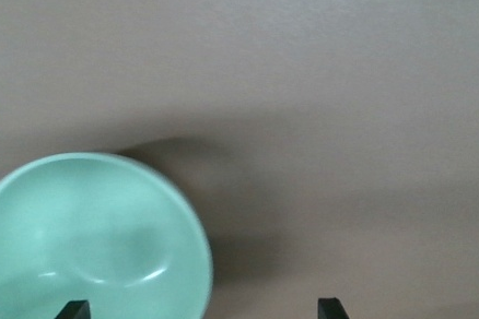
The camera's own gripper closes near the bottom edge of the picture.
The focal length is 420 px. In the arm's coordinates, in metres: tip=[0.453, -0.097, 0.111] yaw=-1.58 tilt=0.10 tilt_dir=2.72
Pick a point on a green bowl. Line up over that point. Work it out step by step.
Green bowl: pixel (93, 226)
Where the gripper would land: (222, 209)
Offset right in the picture ≈ -0.084 m
Offset up in the picture ≈ -0.010 m
Picture right, in the arm's axes = (cos(yaw), sin(yaw)) = (cos(-1.58), sin(-1.58)) = (-0.009, -1.000)
Picture up, in the arm's axes = (-sin(yaw), cos(yaw)) = (1.000, -0.009)
Move = offset right · picture right + offset up · picture up = -0.084 · (-0.009, -1.000) + (-0.010) · (1.000, -0.009) = (-0.009, 0.084) m
Target = tip + move = (0.453, -0.097) + (-0.009, 0.084) = (0.444, -0.013) m
Distance to move = √((-0.009)² + 0.084²) = 0.084 m
Already lined up (within 0.02 m)? 0.084 ≥ 0.02, so no
